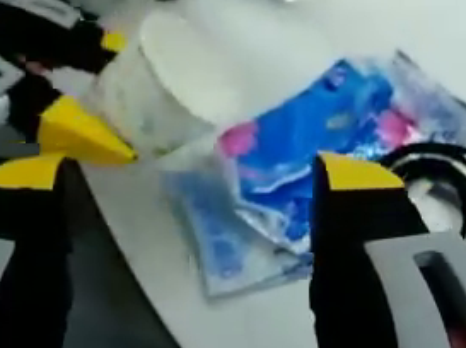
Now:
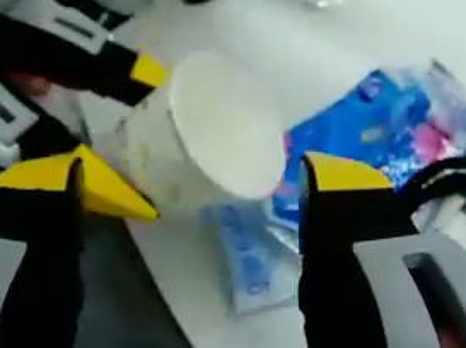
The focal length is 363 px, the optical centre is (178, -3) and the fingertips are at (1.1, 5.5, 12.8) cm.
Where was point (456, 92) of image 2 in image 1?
[420, 81]
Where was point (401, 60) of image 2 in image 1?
[366, 50]
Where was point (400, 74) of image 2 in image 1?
[364, 63]
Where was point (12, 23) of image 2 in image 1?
out of view
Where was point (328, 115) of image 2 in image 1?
[294, 104]
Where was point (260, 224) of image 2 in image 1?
[229, 207]
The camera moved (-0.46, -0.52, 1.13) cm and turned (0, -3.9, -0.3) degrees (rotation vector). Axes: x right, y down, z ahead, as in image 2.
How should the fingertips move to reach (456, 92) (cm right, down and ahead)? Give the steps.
Same point in image 1: (420, 81)
Lens distortion: too large to triangulate
Depth: about 19.5 cm
Right of the camera: about 19.8 cm
Down from the camera: about 6.8 cm
From the fingertips = (right, down, depth) - fingertips = (19.8, 6.8, 19.5) - (1.1, 5.5, 12.8) = (18.7, 1.3, 6.7) cm
Between the fingers? no
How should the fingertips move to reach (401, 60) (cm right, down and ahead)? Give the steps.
Same point in image 1: (366, 50)
Lens distortion: too large to triangulate
Depth: about 27.0 cm
Right of the camera: about 19.5 cm
Down from the camera: about 5.5 cm
From the fingertips = (right, down, depth) - fingertips = (19.5, 5.5, 27.0) - (1.1, 5.5, 12.8) = (18.4, 0.0, 14.2) cm
Between the fingers? no
